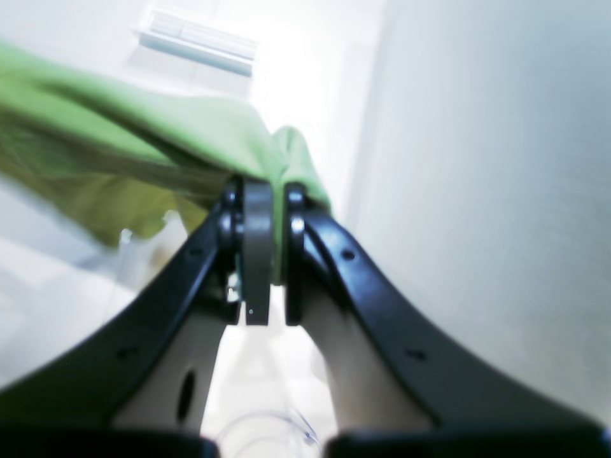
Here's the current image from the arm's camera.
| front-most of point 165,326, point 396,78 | point 165,326 |
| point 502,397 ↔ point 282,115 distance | 23.1 inches |
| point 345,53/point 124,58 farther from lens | point 345,53 |
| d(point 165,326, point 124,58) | 24.8 inches |
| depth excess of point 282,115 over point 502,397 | 21.3 inches |
